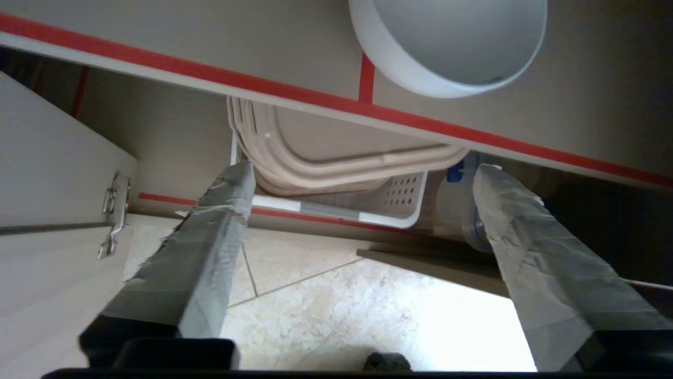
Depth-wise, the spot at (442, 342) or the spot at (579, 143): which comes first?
The spot at (579, 143)
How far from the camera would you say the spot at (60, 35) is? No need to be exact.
7 inches
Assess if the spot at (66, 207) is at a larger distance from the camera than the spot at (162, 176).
No
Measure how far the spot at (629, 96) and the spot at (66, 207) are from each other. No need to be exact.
21 inches
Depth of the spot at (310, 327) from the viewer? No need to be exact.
27 inches
